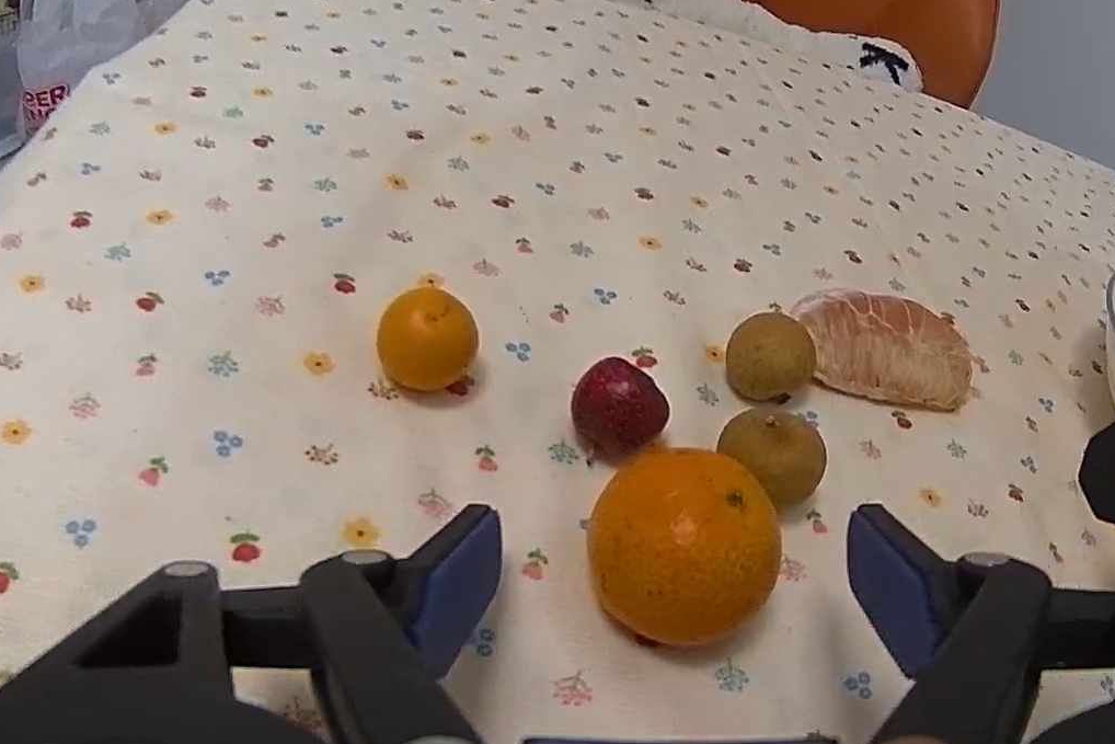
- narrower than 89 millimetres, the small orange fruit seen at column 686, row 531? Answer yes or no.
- yes
